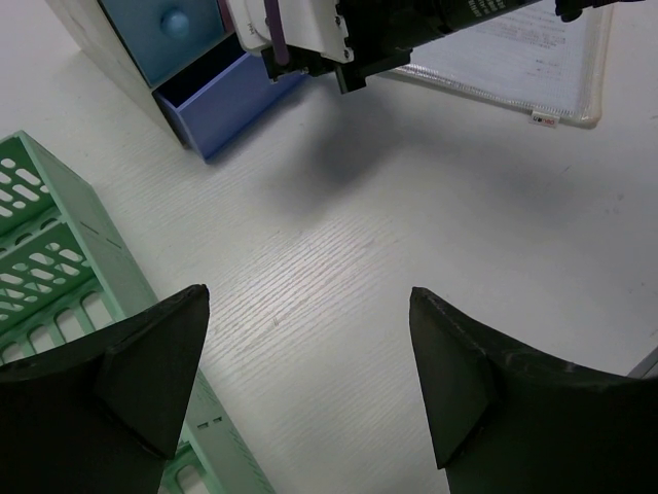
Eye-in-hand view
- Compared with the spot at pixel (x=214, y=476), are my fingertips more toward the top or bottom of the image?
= top
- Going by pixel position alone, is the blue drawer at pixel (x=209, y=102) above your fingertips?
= yes
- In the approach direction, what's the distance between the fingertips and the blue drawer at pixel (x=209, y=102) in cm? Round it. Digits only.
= 21
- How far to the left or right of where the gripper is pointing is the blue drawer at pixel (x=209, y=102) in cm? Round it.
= 8 to the left
